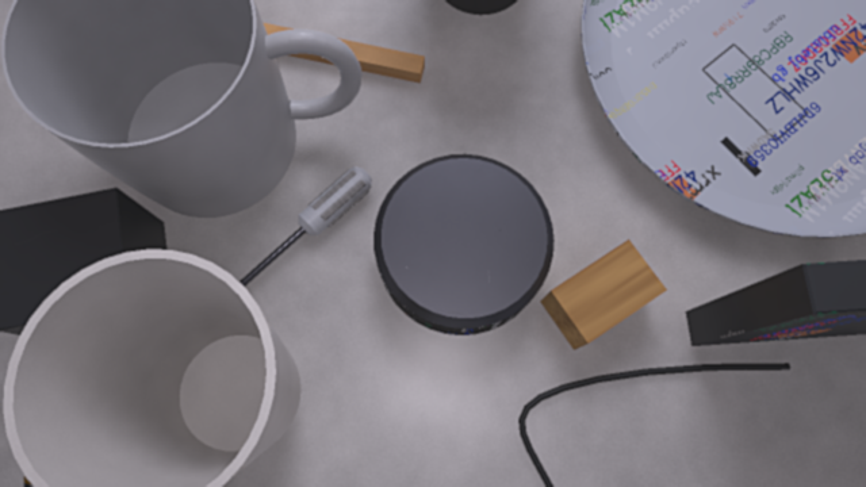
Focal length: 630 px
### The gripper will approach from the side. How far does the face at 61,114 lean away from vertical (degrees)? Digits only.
2

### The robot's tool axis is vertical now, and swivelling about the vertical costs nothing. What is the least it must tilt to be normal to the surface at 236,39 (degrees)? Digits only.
87

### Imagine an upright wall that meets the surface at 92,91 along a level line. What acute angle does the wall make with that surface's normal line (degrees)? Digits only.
87

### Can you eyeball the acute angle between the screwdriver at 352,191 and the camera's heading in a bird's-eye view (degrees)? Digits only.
44

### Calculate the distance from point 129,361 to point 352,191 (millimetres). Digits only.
128

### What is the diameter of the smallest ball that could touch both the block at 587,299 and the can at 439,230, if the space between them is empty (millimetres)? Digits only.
4

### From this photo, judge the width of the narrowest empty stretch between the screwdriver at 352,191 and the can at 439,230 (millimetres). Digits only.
14

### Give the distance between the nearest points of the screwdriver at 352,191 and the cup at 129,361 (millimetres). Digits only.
13

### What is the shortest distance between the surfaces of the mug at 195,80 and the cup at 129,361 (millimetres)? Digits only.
44

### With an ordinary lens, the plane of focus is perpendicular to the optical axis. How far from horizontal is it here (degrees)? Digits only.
15

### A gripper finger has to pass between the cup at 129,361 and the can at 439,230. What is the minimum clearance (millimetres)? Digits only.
52

